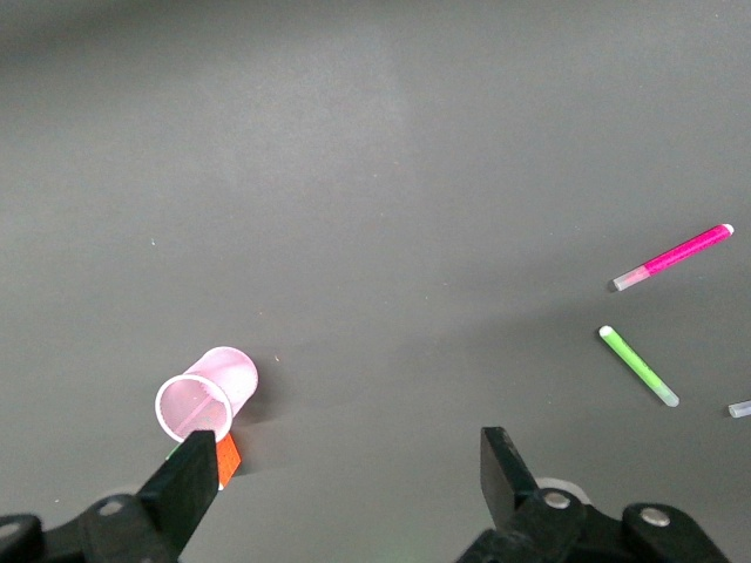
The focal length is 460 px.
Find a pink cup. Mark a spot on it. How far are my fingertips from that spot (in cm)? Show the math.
Where the fingertips would meet: pixel (350, 458), depth ≈ 16.4 cm
Pink cup: pixel (202, 399), depth ≈ 55.6 cm
Ahead = object depth - fingertip depth = 55.6 - 16.4 = 39.2 cm
Right of the fingertips ≈ -20.6 cm
Down from the fingertips ≈ 7.6 cm
Distance = √(ahead² + right² + down²) = √(39.2² + (-20.6)² + 7.6²) = 44.9 cm
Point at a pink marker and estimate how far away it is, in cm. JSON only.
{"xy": [718, 233], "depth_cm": 49.5}
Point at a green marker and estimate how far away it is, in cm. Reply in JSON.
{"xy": [608, 334], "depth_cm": 52.8}
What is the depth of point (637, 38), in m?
0.46
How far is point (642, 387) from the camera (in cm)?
55.1
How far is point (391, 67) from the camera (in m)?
0.49
